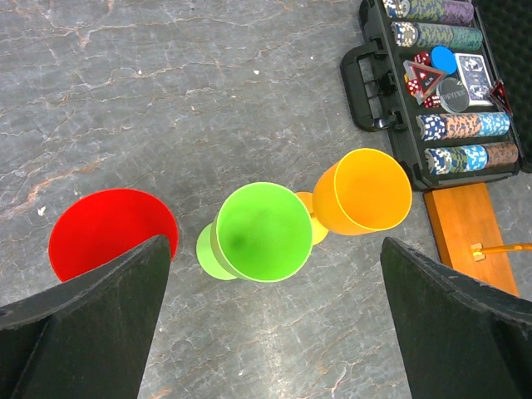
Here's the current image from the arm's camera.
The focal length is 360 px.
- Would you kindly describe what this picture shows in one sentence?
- A robot gripper's two dark fingers frame a grey, stone-like surface with red, green and yellow-orange cups on it, beside a black case holding stacks of poker chips and an orange-brown wooden object.
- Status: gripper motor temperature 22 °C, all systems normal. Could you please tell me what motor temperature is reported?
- 22 °C
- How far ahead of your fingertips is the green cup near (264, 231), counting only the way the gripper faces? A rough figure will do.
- 13 centimetres
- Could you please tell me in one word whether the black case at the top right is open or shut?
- Open
